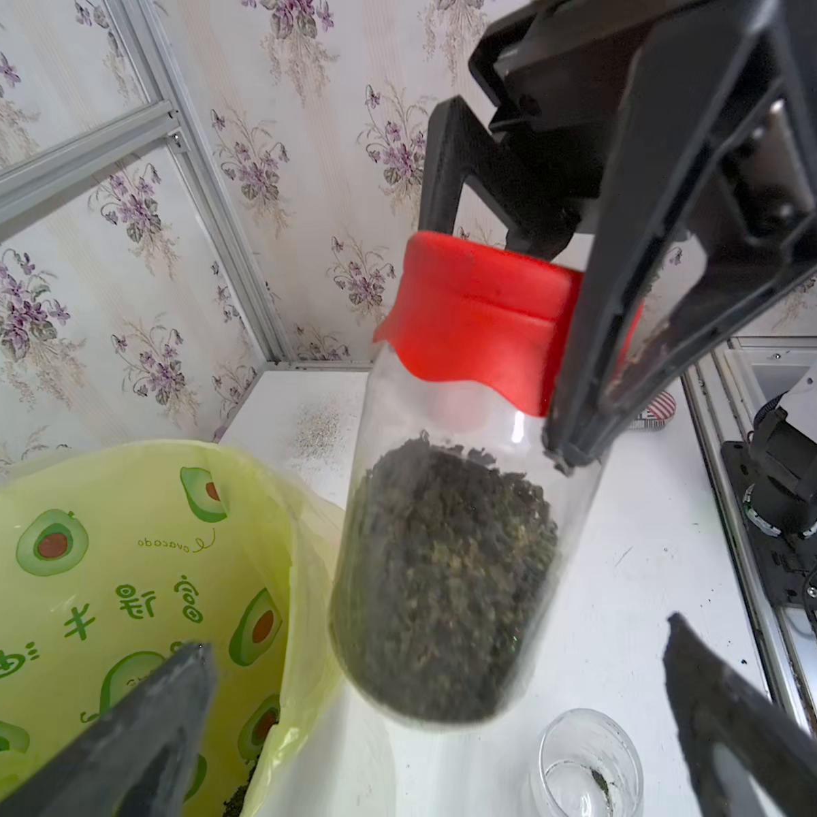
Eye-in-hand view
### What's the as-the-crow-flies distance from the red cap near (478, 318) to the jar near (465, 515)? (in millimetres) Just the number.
45

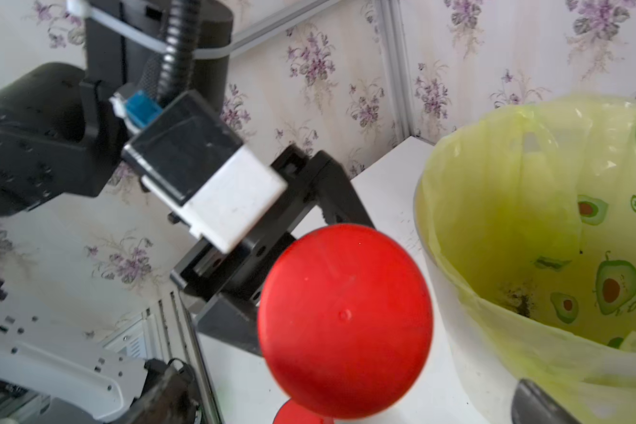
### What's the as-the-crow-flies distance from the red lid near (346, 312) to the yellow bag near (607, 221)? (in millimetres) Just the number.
385

